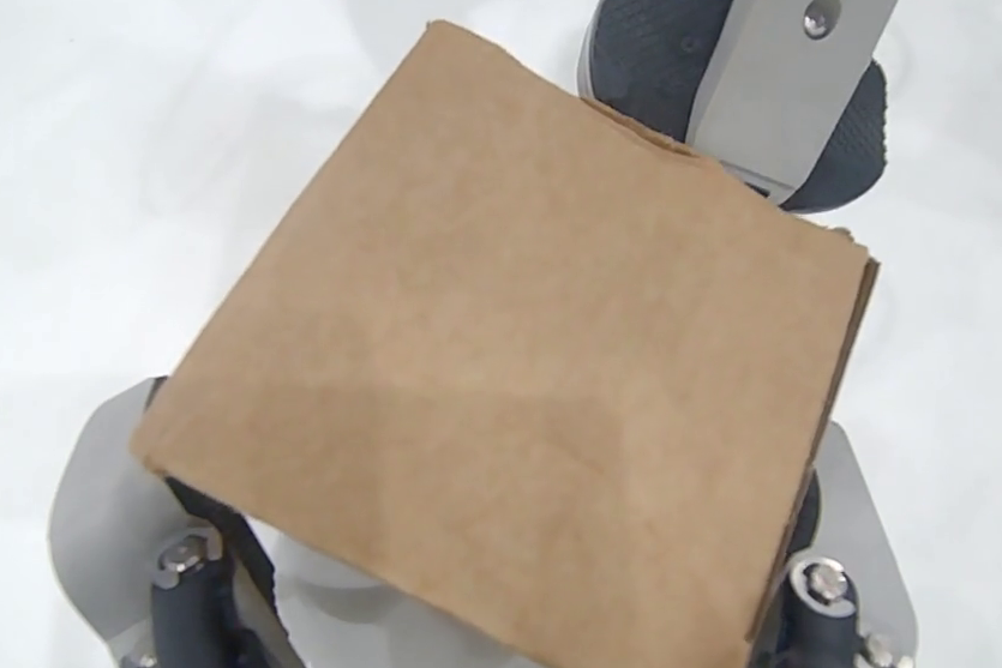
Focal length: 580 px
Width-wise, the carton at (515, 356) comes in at 8 cm.
